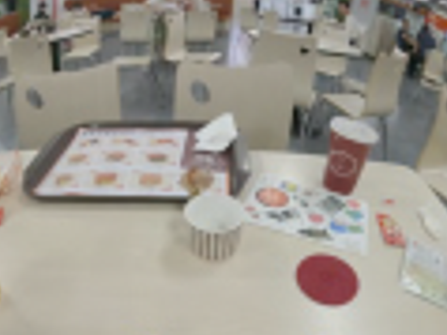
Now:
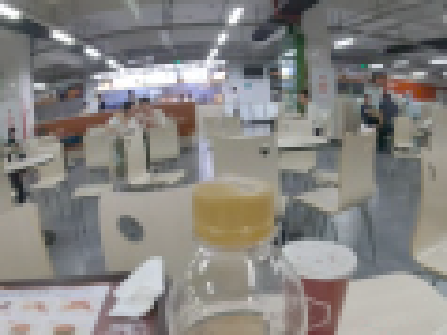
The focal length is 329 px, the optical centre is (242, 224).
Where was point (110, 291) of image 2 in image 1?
[190, 134]
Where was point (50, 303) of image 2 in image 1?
[138, 139]
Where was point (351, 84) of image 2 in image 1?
[392, 7]
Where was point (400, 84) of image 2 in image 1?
[441, 21]
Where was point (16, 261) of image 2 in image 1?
[90, 111]
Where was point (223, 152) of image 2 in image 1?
[266, 44]
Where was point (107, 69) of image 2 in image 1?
out of view
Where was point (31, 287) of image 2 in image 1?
[116, 129]
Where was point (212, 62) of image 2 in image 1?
out of view
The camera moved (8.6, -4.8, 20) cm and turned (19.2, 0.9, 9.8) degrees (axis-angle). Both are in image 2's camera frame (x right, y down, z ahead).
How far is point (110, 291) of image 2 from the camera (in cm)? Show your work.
Match in image 1: (190, 134)
Lens distortion: too large to triangulate
Depth by eye ≈ 52.5 cm
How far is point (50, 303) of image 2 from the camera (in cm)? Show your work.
Match in image 1: (138, 139)
Lens distortion: too large to triangulate
Depth by eye ≈ 48.6 cm
